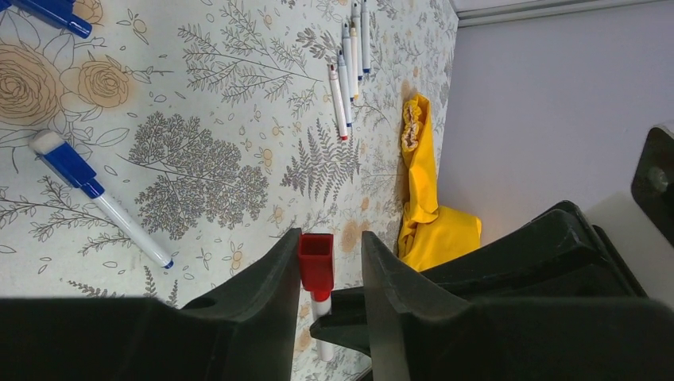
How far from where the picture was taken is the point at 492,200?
2.511 ft

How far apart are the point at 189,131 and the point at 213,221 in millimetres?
74

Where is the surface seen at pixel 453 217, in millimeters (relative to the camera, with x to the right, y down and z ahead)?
(234, 47, 696)

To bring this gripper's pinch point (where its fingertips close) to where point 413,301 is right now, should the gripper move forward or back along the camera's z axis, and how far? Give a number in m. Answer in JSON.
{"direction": "back", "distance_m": 0.075}

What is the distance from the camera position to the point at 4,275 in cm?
17.2

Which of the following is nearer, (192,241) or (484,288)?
(484,288)

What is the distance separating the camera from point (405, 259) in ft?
1.947

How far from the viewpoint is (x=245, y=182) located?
29.9 cm

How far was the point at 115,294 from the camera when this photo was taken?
8.60 inches

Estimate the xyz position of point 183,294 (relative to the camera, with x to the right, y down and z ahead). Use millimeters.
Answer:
(-119, 77, 260)

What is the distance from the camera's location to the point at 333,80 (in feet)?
1.258

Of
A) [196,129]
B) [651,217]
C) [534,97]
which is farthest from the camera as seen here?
[534,97]

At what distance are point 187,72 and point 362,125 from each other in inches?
10.14

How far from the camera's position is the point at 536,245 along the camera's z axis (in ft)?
0.478

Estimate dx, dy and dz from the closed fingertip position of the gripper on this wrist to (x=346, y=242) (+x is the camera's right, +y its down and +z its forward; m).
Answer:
(0.013, 0.047, 0.314)

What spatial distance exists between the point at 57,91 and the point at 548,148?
0.793 meters

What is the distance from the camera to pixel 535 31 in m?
0.733

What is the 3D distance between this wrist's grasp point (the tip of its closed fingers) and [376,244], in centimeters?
3.1

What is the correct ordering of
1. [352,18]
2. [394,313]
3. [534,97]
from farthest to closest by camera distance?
1. [534,97]
2. [352,18]
3. [394,313]

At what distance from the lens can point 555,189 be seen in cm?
69.9

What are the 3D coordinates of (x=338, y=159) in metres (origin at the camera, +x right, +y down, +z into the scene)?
(0.000, -0.043, 0.422)

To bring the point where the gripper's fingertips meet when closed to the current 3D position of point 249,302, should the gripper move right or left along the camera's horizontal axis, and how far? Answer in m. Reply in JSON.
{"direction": "left", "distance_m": 0.017}

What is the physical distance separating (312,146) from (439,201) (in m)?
0.537

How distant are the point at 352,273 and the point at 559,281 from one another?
14.56 inches

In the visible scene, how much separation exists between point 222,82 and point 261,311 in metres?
0.241

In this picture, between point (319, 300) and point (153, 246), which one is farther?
point (153, 246)

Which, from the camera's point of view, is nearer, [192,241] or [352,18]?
[192,241]
